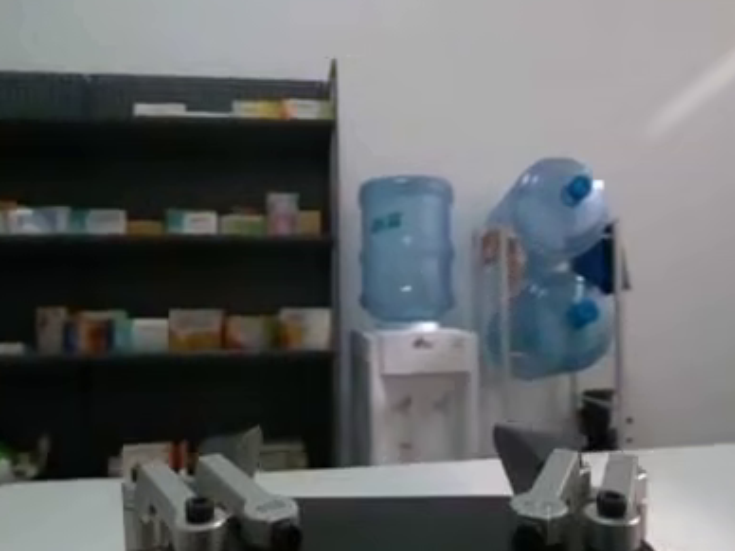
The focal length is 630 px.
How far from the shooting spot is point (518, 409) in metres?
2.020

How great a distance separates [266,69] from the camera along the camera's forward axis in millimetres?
1910

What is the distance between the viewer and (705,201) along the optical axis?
2144mm

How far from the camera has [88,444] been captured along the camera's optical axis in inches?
69.20

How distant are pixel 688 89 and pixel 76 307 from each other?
2.086 metres

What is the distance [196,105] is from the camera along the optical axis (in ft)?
6.053

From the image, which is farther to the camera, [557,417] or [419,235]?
[557,417]

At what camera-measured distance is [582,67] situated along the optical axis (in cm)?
207.7

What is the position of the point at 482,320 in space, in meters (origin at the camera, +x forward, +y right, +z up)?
(1.869, 0.339, -0.136)

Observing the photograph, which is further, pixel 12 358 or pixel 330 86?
pixel 330 86

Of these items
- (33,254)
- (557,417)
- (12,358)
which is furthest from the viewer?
(557,417)

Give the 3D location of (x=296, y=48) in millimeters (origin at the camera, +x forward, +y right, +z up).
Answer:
(1925, -219, 693)

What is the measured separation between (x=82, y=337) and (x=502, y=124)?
143.4 cm

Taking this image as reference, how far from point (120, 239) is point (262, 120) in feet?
1.581

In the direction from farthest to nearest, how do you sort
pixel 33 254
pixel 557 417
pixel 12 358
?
pixel 557 417 > pixel 33 254 > pixel 12 358

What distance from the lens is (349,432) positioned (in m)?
1.803

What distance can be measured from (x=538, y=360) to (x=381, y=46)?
1069mm

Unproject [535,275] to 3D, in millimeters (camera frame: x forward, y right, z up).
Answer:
(1782, 472, -1)

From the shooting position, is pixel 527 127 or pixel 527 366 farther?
pixel 527 127

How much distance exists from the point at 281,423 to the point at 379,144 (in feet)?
2.962

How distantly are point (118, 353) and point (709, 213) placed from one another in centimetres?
193.1

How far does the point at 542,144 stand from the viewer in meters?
2.052

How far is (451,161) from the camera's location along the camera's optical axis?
2001mm
